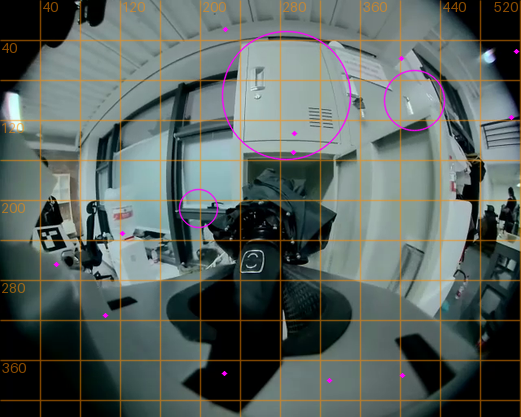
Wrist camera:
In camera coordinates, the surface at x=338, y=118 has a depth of 0.26 meters.
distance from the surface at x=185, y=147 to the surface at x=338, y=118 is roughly 1.36 meters
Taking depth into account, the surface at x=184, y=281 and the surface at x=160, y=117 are 2.01 meters apart.
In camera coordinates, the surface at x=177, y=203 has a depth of 1.15 meters.
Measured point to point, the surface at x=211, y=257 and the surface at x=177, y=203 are 0.71 meters apart.
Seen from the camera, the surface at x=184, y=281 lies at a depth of 0.06 meters.
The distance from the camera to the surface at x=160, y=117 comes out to 1.10 meters.
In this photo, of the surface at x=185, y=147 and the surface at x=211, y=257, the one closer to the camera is the surface at x=185, y=147.
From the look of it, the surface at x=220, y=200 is 1.13 meters from the camera.
